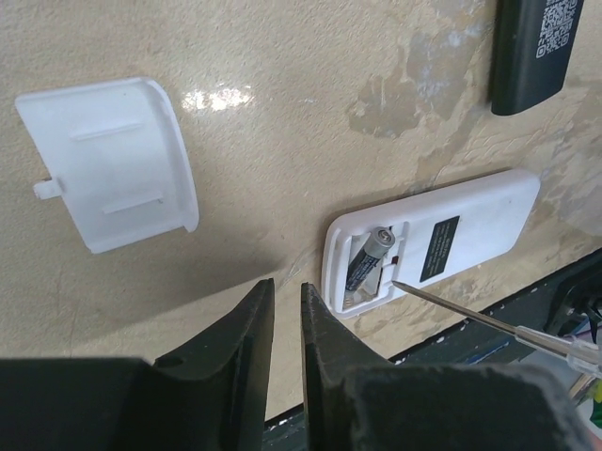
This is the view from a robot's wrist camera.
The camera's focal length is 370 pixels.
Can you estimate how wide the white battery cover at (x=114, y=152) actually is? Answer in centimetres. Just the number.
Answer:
3.6
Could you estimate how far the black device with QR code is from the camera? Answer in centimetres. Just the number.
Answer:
14.2
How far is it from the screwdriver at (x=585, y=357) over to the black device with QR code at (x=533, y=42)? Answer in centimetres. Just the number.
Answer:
11.6
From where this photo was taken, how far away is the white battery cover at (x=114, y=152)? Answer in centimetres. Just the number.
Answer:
10.2
